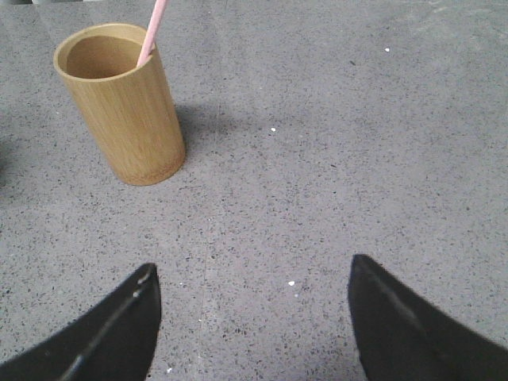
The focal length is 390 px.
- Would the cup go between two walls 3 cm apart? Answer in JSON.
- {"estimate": false}
